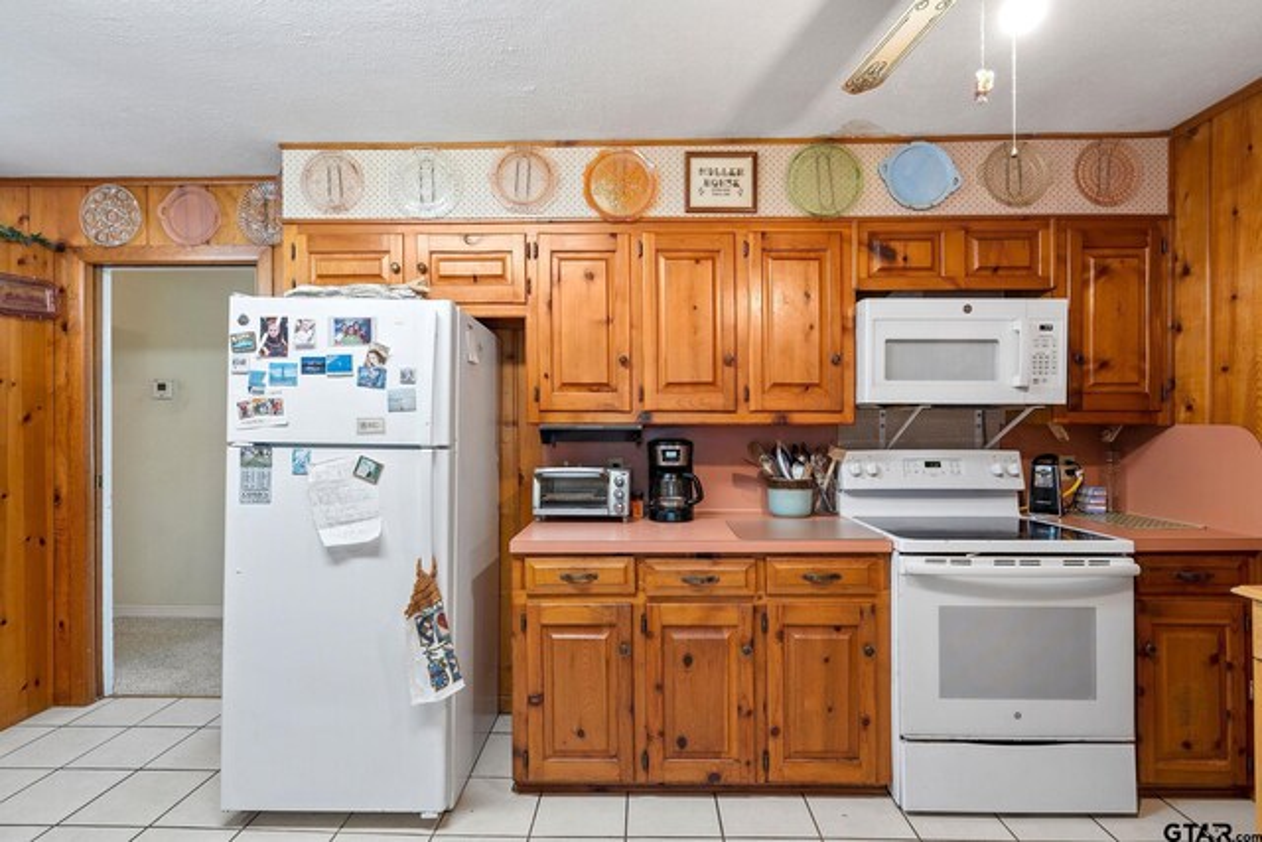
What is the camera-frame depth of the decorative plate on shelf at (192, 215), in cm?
282.2
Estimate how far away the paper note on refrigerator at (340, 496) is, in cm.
191.3
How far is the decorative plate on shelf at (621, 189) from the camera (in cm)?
249.4
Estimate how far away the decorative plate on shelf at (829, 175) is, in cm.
248.2
